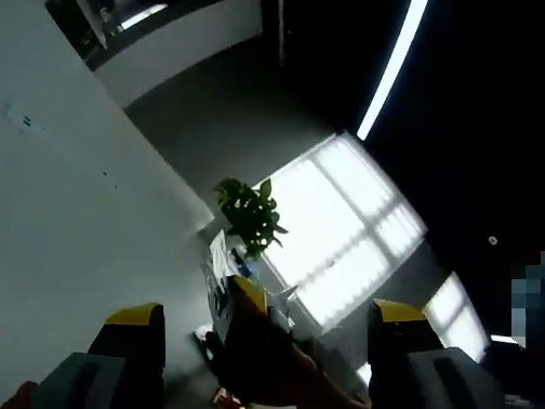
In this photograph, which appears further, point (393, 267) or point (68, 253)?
point (393, 267)

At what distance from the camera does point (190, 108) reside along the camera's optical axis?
2746mm

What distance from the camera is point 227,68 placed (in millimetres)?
2968

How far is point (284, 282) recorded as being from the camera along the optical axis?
2284mm

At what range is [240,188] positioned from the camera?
989 mm

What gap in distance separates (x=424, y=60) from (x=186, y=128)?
9.139 feet

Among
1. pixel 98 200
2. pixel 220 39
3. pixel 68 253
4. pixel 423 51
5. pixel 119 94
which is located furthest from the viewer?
pixel 220 39

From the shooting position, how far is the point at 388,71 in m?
1.477

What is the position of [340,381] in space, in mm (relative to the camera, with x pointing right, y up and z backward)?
(579, -1465, -1427)

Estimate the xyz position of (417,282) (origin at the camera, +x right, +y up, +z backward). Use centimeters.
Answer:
(174.2, -93.4, -222.4)

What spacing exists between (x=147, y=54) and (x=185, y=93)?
40.83 inches

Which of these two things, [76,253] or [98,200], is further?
[98,200]

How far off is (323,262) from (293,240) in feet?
1.324

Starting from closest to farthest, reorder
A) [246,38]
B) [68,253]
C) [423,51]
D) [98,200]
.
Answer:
[68,253], [98,200], [423,51], [246,38]

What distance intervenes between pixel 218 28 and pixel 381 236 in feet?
10.081

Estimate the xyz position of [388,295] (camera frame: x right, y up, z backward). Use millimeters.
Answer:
(1315, -1026, -2200)

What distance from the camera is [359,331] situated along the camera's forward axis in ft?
6.859

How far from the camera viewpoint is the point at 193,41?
199.8 centimetres

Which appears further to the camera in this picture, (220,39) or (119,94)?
(220,39)

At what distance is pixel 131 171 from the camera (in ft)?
1.670

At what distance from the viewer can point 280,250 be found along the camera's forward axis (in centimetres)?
239.6

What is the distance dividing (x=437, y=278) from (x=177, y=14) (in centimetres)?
431.3

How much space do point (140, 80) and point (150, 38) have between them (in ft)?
1.712
